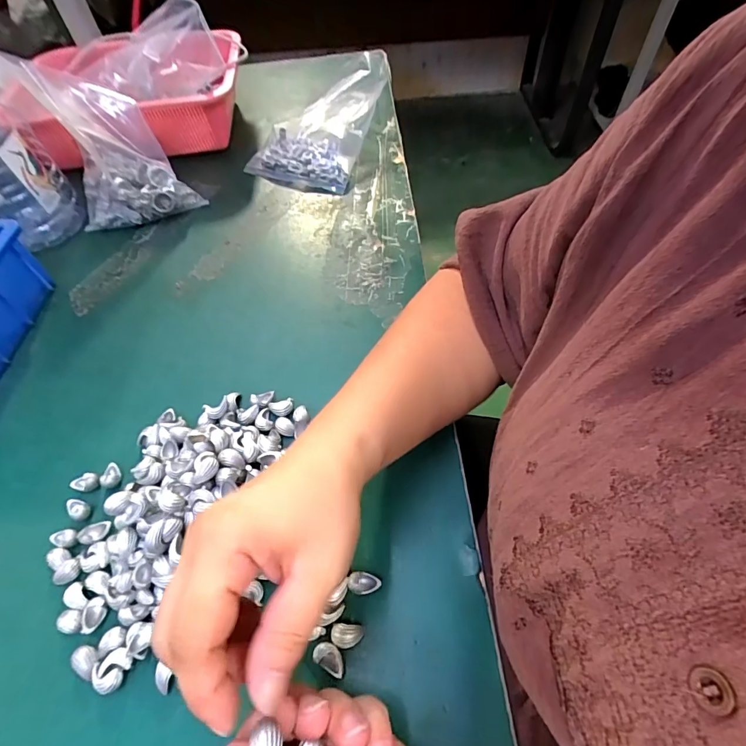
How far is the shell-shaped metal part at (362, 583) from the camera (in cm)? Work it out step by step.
Edges: (347, 583), (382, 583)
Physical size ≈ 2.2 cm
Size in the image = 382 - 347 = 35 px
Focal length ≈ 430 px
Depth = focal length · physical size / size in the image = 430 · 2.2 / 35 = 27.0 cm
